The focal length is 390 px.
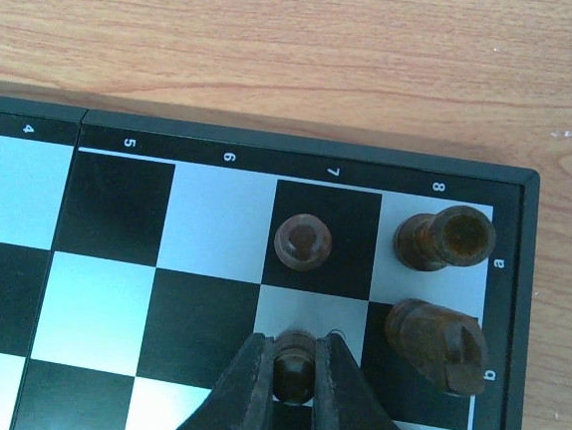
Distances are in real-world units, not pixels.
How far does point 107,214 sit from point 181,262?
0.028 metres

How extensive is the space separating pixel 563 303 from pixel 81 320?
15.2cm

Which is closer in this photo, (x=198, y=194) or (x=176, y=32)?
(x=198, y=194)

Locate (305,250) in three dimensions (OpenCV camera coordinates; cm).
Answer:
(0.4, 0.8, 9.0)

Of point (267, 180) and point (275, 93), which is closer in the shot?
point (267, 180)

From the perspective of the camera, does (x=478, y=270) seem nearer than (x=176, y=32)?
Yes

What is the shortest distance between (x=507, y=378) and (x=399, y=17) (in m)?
0.124

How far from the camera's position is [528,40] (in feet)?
0.450

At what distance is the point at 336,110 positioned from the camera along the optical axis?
5.39 inches

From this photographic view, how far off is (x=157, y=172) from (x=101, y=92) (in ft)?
0.154

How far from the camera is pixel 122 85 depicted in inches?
5.57

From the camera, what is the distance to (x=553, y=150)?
13.2 centimetres

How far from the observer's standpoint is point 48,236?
118mm

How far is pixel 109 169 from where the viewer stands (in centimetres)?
12.1

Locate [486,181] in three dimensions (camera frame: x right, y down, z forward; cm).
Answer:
(6.0, -1.0, 11.5)

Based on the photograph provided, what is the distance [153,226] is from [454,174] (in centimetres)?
9.1

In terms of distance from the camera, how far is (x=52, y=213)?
11.9 centimetres

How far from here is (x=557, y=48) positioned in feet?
0.447

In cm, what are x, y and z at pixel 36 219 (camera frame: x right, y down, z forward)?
(-7.6, 0.2, 11.9)

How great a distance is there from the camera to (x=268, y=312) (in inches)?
4.44
